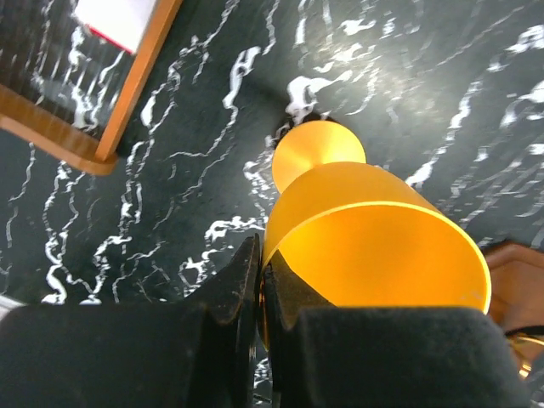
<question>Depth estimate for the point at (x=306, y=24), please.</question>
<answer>247mm.</answer>
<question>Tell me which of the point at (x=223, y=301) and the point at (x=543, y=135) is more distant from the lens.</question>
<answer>The point at (x=543, y=135).</answer>
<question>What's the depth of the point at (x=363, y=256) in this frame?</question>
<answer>165mm.</answer>
